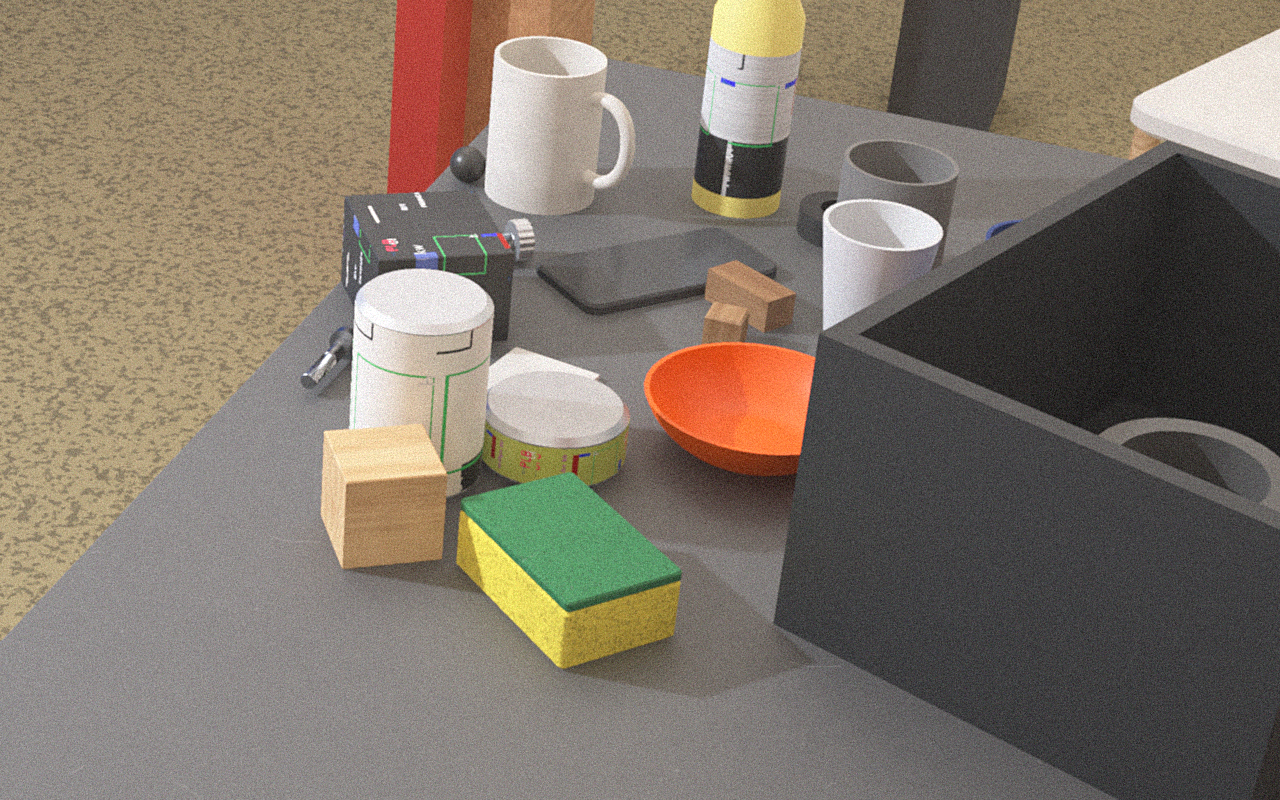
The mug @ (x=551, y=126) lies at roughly 1.56 metres from the camera.
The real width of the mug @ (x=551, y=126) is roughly 0.10 metres.
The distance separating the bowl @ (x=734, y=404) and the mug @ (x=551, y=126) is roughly 0.30 metres.
